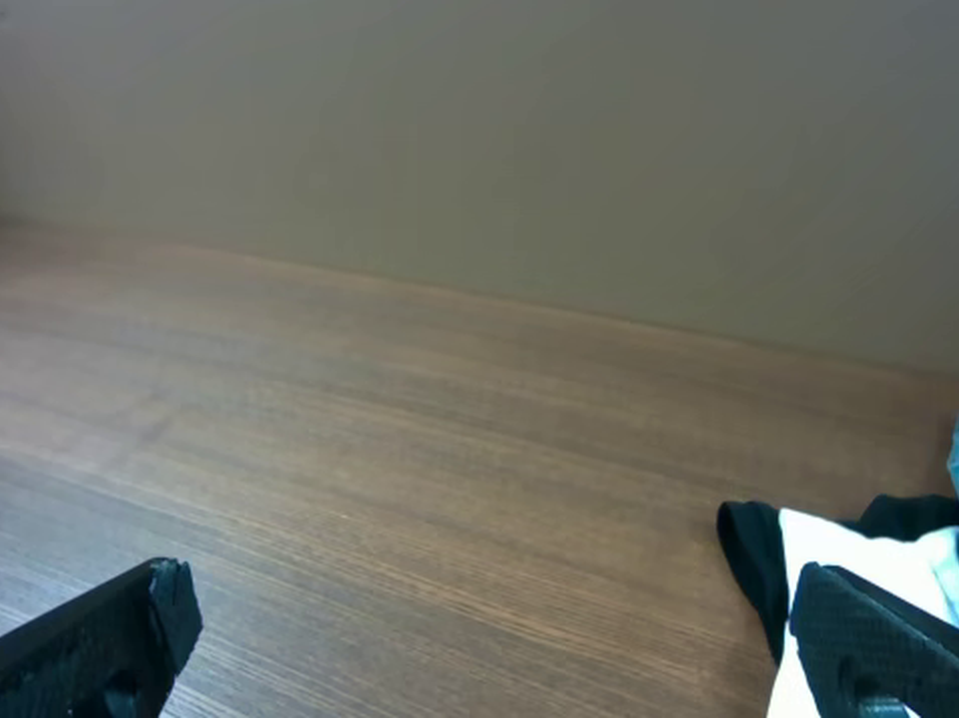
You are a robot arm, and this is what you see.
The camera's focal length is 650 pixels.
- How far to the left or right of where the gripper is pointing is the white garment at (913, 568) (inches)?
- 8 in to the right
- tcp to the white garment along the approach axis, how far
Use inches.
- 7 in
